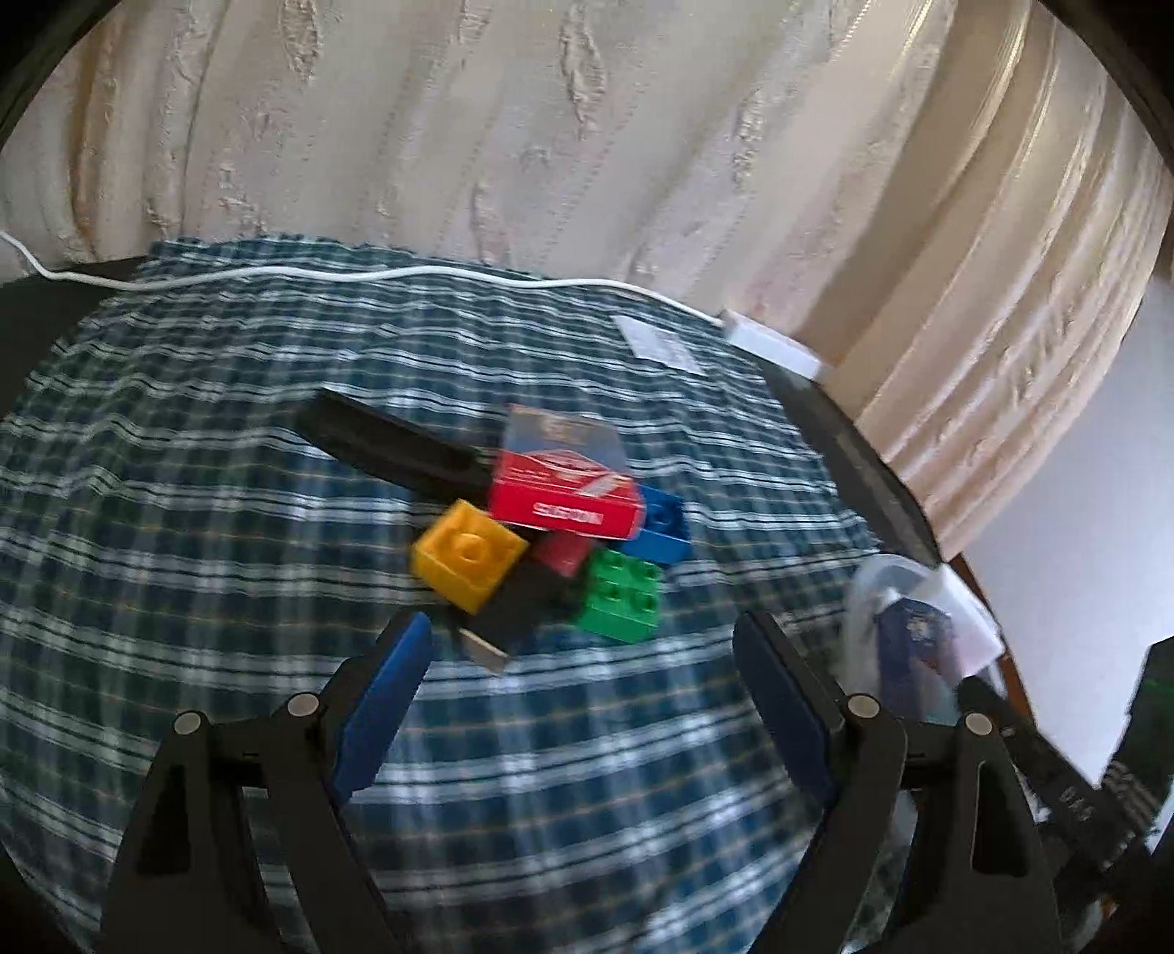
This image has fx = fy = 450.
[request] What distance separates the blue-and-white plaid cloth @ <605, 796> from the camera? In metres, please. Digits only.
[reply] 0.137
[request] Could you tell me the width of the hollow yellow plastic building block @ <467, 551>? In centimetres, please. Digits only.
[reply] 3.4
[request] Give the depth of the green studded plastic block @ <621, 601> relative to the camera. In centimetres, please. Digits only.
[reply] 17.9
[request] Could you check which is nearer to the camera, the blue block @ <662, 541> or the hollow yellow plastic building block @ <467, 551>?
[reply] hollow yellow plastic building block
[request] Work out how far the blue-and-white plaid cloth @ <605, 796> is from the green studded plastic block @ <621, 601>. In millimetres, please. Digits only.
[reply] 79
